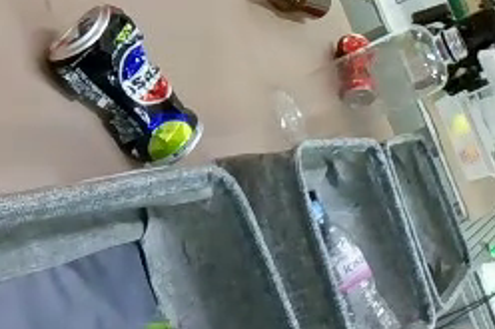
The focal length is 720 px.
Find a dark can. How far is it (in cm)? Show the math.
Position in the image: (100, 62)
Edges: (72, 28), (190, 150)
Apparent size = √((190 - 72)² + (150 - 28)²) = 170 px
Real size ≈ 12.9 cm
Depth = focal length · real size / apparent size = 720 · 12.9 / 170 = 54.6 cm
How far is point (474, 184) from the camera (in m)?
2.493
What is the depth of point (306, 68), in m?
1.003
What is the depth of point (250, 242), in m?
0.513
